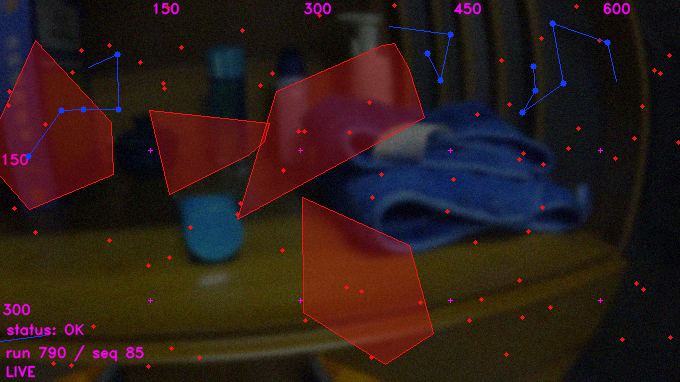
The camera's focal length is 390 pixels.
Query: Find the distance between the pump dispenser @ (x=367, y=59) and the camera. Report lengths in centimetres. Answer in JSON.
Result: {"value_cm": 39.4}
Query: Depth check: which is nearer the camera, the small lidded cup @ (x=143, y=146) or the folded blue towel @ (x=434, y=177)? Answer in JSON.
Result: {"value": "folded blue towel"}
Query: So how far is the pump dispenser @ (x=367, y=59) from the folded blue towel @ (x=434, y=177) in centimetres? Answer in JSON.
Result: {"value_cm": 23.4}
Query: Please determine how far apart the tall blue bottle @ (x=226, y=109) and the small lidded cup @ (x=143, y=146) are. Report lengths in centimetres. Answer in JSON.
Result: {"value_cm": 9.6}
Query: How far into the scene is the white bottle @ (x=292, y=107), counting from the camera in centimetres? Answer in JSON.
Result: {"value_cm": 39.0}
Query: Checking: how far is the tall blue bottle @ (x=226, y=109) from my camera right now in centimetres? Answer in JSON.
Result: {"value_cm": 37.7}
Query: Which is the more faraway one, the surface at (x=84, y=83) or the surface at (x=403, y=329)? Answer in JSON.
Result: {"value": "surface at (x=84, y=83)"}
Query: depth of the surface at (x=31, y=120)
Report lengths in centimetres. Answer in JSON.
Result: {"value_cm": 24.5}
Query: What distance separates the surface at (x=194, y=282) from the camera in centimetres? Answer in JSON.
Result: {"value_cm": 16.7}
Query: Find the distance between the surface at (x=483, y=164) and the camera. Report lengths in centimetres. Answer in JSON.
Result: {"value_cm": 22.9}
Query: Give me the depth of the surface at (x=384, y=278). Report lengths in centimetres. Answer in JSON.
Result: {"value_cm": 17.9}
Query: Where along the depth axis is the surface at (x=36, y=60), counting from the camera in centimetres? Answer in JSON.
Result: {"value_cm": 23.7}
